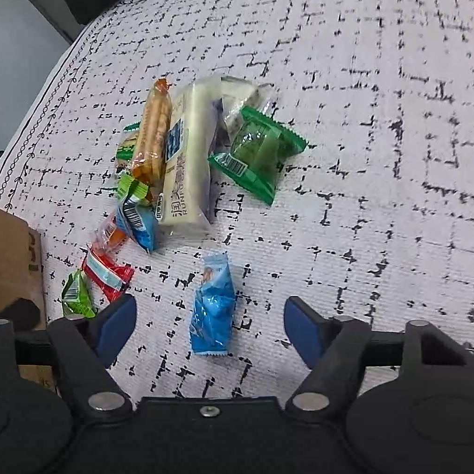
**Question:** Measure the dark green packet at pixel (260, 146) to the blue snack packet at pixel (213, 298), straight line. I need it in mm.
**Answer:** ~104mm

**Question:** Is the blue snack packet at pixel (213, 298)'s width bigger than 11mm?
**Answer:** yes

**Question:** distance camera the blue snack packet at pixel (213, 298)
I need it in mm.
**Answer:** ~206mm

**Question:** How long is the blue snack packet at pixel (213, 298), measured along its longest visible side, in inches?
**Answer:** ~3in

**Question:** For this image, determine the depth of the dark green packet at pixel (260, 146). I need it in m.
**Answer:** ~0.23m

